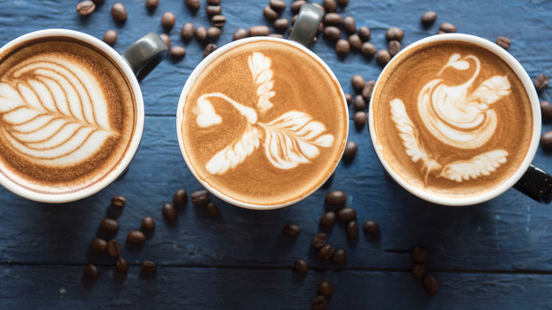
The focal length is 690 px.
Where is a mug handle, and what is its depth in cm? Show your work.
Location: (145, 55)
Opposite edges: (132, 69), (160, 38)
Size in the image = √((160 − 132)² + (69 − 38)²) = 42 px
True size ≈ 2.4 cm
Depth = focal length × true size / size in the image = 690 × 2.4 / 42 = 39.4 cm
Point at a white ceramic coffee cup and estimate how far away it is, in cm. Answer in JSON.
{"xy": [125, 62], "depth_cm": 38.4}
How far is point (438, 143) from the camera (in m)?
0.389
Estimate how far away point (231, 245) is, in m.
0.436
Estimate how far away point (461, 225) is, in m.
0.440
